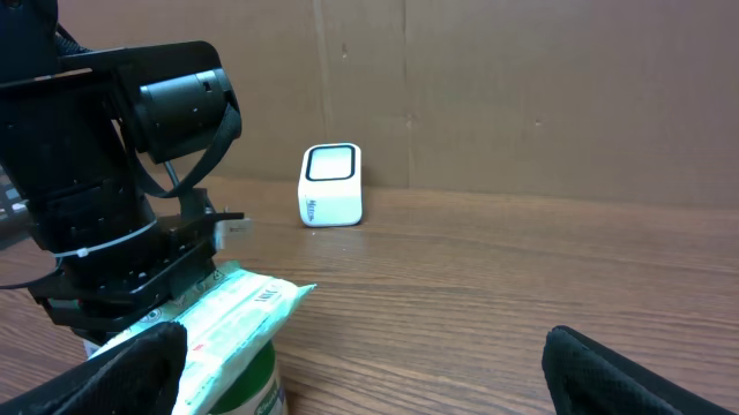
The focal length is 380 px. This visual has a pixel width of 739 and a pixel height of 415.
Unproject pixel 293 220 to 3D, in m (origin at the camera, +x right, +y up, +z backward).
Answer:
(-0.110, -0.022, -0.570)

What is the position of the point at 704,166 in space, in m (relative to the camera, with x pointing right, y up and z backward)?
(0.454, 0.053, -0.497)

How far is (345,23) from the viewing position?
57.1 centimetres

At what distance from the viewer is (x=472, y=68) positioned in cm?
54.0

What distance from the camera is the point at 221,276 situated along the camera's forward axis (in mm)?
258

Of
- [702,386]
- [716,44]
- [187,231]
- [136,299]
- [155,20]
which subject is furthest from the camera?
[155,20]

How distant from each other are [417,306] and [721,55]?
18.55 inches

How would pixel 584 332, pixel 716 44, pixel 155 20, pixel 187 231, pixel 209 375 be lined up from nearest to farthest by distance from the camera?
pixel 209 375 → pixel 187 231 → pixel 584 332 → pixel 716 44 → pixel 155 20

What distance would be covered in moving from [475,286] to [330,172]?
26.0 centimetres

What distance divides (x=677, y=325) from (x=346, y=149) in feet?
1.449

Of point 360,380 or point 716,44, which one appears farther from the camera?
point 716,44

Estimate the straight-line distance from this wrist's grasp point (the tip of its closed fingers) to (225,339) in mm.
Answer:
137

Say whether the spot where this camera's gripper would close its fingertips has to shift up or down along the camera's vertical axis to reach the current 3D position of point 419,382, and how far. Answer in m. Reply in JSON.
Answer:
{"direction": "down", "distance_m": 0.105}

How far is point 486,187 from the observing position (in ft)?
2.002

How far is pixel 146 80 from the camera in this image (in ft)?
0.687

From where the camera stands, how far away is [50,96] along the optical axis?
0.185 meters

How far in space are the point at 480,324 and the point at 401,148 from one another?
354mm

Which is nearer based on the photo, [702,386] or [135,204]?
[135,204]

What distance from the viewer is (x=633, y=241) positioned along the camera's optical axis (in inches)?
17.83

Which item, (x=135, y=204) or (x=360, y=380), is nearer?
(x=135, y=204)

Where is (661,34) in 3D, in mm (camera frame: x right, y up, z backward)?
(361, 211, -453)

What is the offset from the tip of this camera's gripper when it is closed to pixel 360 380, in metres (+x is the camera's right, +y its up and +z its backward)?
(-0.004, -0.106, -0.206)

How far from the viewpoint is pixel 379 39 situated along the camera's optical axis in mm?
566

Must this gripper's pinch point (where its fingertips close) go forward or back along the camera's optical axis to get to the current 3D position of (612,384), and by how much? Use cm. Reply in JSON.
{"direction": "back", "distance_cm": 2.5}

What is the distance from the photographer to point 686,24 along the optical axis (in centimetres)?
44.3

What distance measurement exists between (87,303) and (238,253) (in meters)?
0.278

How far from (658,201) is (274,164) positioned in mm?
637
